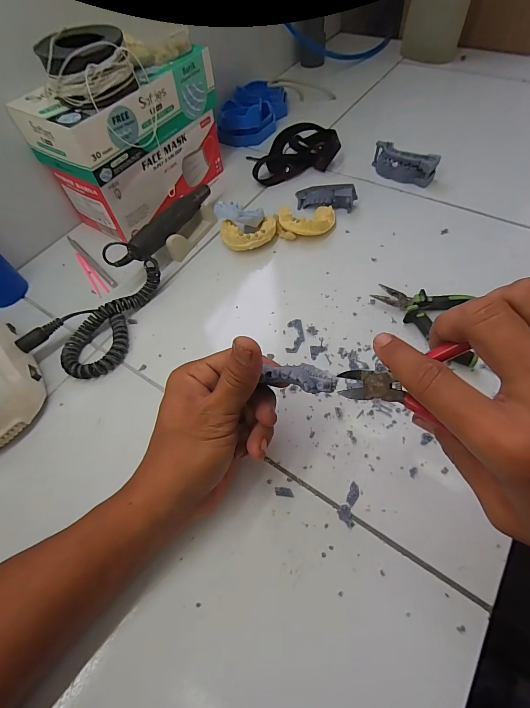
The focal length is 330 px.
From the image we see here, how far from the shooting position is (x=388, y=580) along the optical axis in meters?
0.238

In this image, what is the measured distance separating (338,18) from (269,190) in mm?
569

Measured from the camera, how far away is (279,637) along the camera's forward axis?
0.737 ft

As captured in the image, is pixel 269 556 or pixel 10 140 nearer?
pixel 269 556

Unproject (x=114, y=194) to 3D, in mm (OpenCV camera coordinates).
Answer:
(-175, -186, 390)

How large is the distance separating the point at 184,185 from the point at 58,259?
193 mm

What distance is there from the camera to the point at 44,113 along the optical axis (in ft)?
1.091

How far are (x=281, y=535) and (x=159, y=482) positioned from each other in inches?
4.22

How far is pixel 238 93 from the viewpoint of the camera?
0.572 metres

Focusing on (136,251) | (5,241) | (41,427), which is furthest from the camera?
(5,241)

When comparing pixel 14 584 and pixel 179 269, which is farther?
pixel 179 269

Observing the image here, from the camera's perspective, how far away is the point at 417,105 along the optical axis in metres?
0.686

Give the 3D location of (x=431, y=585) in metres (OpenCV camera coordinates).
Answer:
(0.116, 0.161, 0.234)

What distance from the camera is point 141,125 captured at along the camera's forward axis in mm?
368

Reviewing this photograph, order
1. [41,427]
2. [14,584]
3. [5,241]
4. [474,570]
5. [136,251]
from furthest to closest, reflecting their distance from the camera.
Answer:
[5,241] > [136,251] > [41,427] > [474,570] > [14,584]

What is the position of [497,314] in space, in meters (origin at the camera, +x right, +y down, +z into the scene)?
(0.107, -0.018, 0.154)

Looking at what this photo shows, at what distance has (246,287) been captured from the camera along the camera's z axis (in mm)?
390

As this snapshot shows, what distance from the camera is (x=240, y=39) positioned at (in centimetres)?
54.2

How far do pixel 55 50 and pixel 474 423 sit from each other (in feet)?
1.467

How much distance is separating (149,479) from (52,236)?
39.5 cm

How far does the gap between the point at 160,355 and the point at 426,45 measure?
2.503ft

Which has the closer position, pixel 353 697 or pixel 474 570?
pixel 353 697

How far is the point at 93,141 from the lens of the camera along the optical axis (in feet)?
1.105
